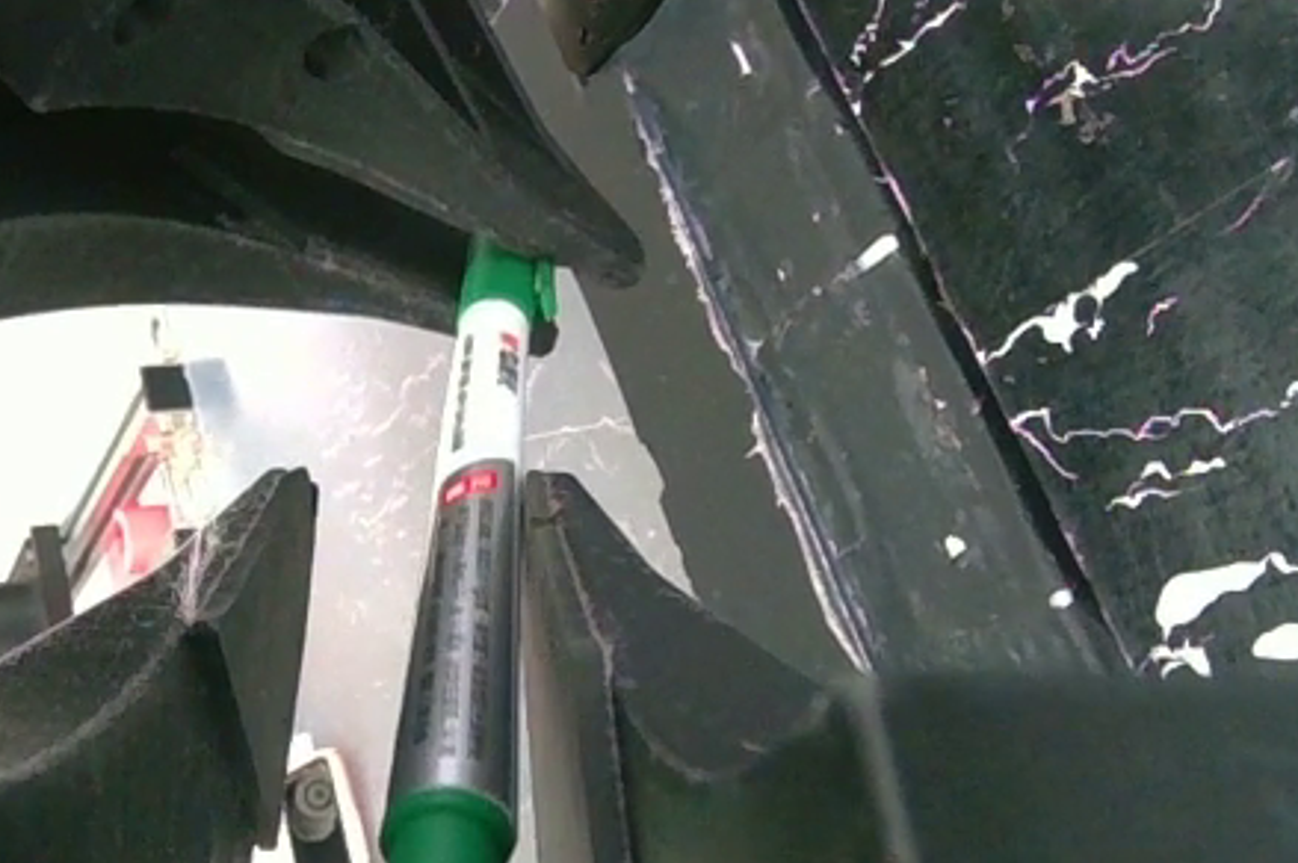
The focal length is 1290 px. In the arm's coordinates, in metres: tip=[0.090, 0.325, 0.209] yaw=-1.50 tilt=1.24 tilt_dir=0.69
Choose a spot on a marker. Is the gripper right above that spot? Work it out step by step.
Marker: pixel (450, 799)
Going straight down, the gripper lands at: (1274, 429)
Gap right in the image ≈ 0.043 m (measured parallel to the ground, though from here the point appears left of the landing spot)
Gap up in the image ≈ -0.019 m
Image right, in the arm's axes = (cos(yaw), sin(yaw)) = (cos(-1.50), sin(-1.50)) = (0.071, -0.997)
Image up, in the arm's axes = (-sin(yaw), cos(yaw)) = (0.997, 0.071)
Move = gap right × image right + gap up × image up = 0.043 × (0.071, -0.997) + (-0.019) × (0.997, 0.071) = (-0.016, -0.044) m
Goal = tip + move = (0.090, 0.325) + (-0.016, -0.044) = (0.074, 0.281) m
Distance to move = √((-0.016)² + (-0.044)²) = 0.047 m
Lined up (within 0.02 m)? 0.047 ≥ 0.02, so no
